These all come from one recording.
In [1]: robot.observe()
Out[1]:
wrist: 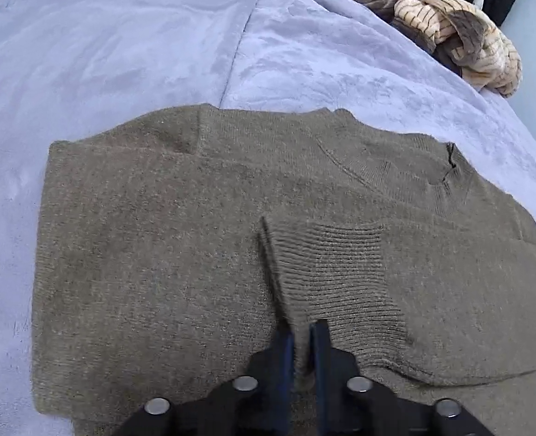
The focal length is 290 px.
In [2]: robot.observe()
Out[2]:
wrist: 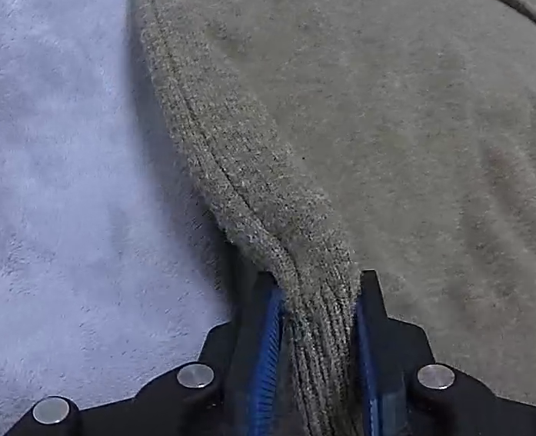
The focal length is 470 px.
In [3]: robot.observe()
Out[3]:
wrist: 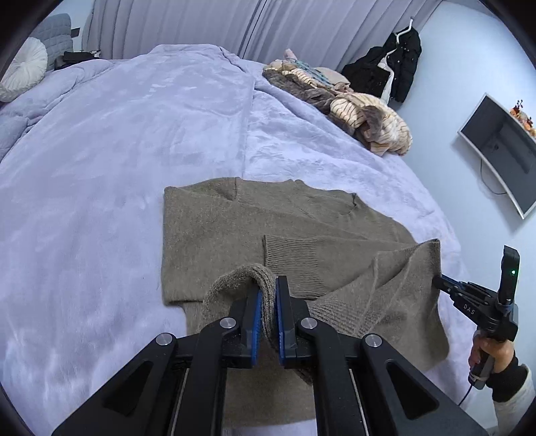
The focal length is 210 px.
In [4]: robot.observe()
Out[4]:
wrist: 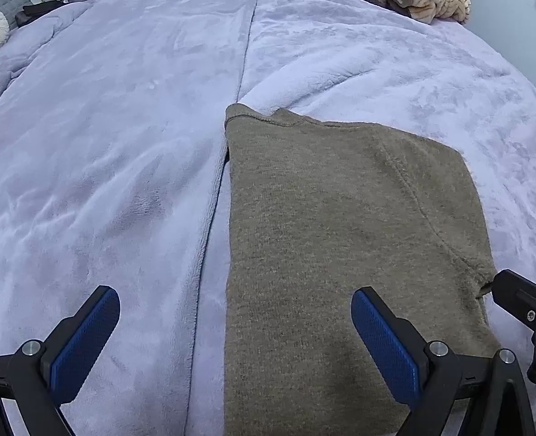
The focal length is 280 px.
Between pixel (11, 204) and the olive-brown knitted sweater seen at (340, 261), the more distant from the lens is pixel (11, 204).
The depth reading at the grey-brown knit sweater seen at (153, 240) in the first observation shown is 12.8cm.
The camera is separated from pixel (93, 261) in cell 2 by 14.4cm.
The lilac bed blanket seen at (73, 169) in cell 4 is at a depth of 26.3cm.
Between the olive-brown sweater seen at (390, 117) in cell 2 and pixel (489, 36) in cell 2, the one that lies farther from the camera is pixel (489, 36) in cell 2.
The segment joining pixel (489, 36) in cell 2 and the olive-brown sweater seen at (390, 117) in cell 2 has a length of 14.9cm.
